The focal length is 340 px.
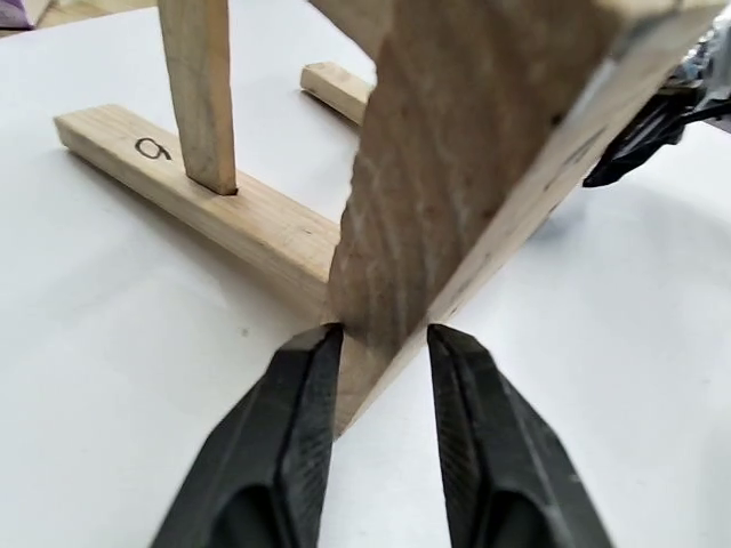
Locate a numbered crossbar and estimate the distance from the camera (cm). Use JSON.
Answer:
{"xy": [194, 187], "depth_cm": 18.0}

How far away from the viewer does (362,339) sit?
98 mm

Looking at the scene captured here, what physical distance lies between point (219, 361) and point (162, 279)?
0.06 m

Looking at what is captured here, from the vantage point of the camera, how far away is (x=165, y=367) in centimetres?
15.2

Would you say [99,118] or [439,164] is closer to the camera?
[439,164]

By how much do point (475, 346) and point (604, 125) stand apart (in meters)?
0.05

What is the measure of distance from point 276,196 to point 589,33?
171 mm

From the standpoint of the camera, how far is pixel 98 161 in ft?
0.65

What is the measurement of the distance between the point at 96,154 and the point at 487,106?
9.10 inches

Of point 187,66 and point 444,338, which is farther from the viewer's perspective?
point 187,66

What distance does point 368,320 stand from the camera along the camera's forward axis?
0.302 feet

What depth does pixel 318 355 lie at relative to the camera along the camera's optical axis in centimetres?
7.3

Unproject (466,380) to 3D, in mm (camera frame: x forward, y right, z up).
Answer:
(66, 17, -15)

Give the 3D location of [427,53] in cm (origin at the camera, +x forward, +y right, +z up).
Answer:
(5.4, 0.8, 3.8)

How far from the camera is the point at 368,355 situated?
0.10m

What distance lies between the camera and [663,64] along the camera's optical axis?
67mm

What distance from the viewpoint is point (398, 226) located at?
71 mm

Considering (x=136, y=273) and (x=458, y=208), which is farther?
(x=136, y=273)
